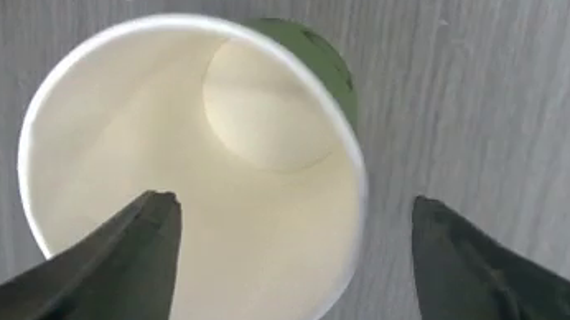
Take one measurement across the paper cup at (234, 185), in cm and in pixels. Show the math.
Actual size: about 8.8 cm
Opposite edges: (20, 185), (366, 185)
Apparent size = 366 - 20 = 346 px
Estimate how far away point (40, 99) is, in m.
0.153
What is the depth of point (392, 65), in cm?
24.9
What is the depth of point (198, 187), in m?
0.229
